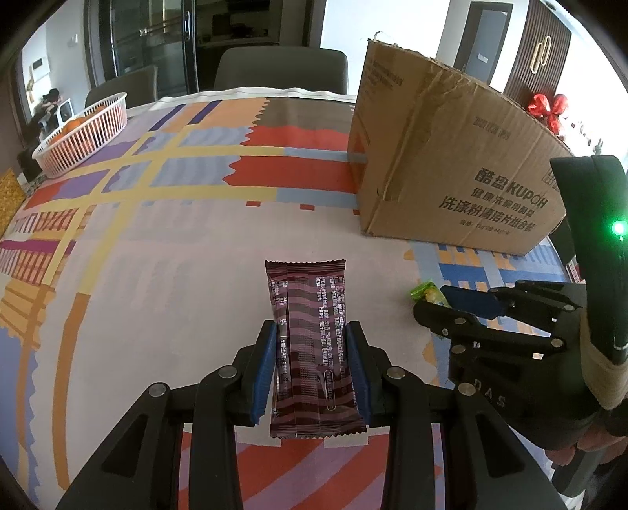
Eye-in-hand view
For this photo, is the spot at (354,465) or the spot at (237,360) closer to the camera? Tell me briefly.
Going with the spot at (237,360).
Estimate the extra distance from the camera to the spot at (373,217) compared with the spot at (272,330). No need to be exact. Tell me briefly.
Looks like 8 cm.
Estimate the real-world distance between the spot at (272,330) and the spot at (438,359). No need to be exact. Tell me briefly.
12 cm
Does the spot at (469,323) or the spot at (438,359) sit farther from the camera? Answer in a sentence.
The spot at (438,359) is further away.
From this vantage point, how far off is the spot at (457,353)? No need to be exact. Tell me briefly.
9 cm.
